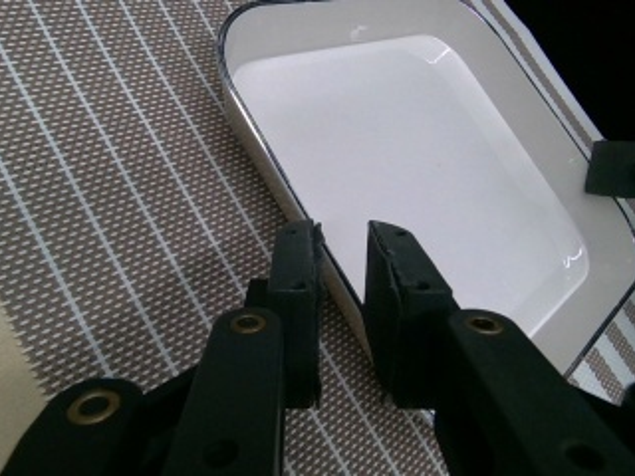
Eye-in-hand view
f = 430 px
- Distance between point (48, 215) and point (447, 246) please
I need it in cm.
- Estimated: 12.9 centimeters.
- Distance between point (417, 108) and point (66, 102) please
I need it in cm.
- Estimated: 13.1 centimeters.
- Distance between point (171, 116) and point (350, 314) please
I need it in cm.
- Estimated: 8.0 centimeters.
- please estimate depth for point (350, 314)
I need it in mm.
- Estimated at 109 millimeters.
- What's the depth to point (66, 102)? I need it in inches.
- It's 4.6 inches away.
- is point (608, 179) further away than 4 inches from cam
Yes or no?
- Yes
